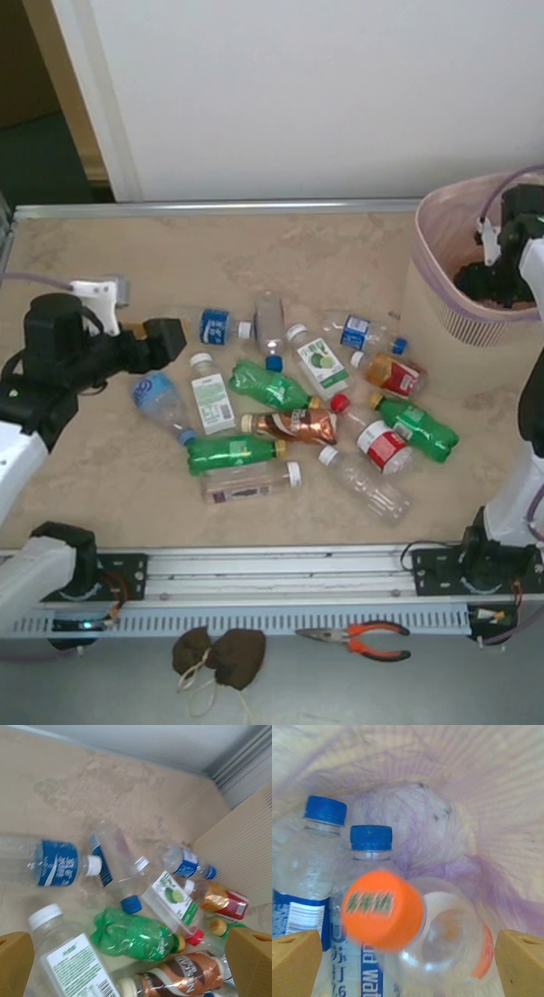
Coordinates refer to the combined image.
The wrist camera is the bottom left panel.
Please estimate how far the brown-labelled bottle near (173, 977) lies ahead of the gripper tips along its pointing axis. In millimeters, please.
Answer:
about 135 mm
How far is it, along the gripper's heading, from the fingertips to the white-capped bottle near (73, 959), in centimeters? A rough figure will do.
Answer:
about 11 cm
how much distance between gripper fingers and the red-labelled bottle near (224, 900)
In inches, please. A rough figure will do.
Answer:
about 15 in
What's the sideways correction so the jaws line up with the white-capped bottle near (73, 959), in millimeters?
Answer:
62 mm left
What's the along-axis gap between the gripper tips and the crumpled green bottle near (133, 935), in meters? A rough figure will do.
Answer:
about 0.15 m
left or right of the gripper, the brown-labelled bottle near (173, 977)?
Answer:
right
